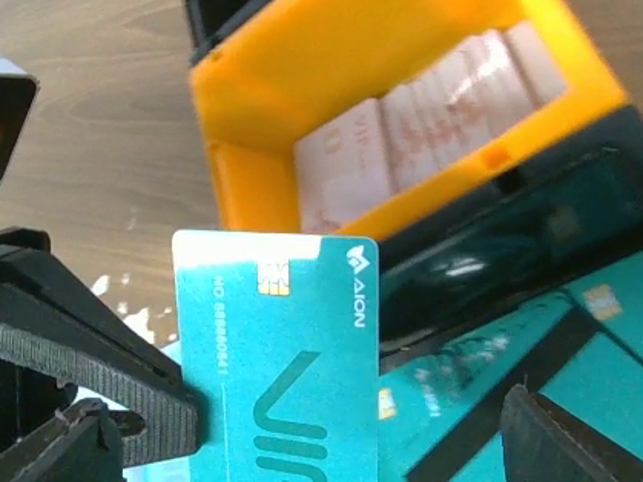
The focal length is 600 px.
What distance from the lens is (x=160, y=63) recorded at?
0.436m

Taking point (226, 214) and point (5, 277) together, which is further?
point (226, 214)

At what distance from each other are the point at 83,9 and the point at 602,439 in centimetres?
58.8

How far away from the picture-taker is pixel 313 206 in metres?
0.292

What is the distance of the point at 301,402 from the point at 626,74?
0.178m

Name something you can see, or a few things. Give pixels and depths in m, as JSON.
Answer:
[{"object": "teal card", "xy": [284, 390], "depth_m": 0.152}]

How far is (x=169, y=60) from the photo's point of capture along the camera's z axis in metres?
0.430

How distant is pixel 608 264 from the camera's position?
207 mm

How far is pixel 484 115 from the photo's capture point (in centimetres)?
24.7

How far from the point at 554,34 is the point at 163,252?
10.80 inches

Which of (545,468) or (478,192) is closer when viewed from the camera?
(545,468)

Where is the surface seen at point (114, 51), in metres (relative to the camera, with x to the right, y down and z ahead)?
(-0.171, -0.156, 0.486)

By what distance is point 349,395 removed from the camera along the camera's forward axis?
5.78 inches

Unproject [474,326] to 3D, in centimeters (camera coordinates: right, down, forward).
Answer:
(5.9, 3.2, 23.2)

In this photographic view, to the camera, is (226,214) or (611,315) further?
(226,214)

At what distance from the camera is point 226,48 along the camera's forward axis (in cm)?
25.5

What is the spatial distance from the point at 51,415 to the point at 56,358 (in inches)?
1.65

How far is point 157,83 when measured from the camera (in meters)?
0.432
